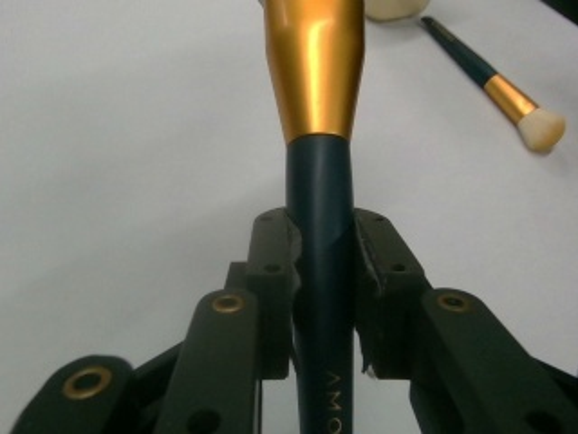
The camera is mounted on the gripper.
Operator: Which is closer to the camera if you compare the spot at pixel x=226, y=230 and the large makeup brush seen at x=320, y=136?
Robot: The large makeup brush seen at x=320, y=136.
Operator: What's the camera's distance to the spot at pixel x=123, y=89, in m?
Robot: 0.249 metres.
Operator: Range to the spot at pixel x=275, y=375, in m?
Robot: 0.077 metres.
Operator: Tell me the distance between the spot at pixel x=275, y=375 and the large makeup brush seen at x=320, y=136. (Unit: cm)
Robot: 5.3 centimetres.
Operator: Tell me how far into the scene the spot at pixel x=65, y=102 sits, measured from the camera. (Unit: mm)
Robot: 232 millimetres.
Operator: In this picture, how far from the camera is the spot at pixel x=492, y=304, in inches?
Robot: 9.1 inches.
